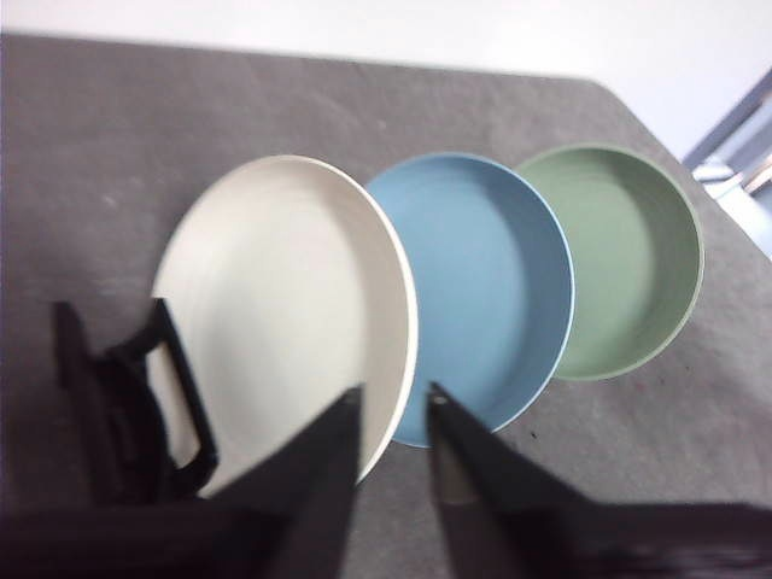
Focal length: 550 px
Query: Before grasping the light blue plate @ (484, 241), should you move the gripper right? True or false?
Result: true
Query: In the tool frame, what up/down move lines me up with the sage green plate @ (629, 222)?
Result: It's 39 mm down in the gripper's frame.
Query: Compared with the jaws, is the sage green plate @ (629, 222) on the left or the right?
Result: Right!
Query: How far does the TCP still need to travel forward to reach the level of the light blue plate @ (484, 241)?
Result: 272 mm ahead.
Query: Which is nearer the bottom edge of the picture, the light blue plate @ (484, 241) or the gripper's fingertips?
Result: The gripper's fingertips are nearer the bottom of the picture than the light blue plate @ (484, 241).
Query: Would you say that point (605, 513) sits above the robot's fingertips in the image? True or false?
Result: False.
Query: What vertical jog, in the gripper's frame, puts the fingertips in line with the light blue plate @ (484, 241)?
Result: It's 33 mm down in the gripper's frame.
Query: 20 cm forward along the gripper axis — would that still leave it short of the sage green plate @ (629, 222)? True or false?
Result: true
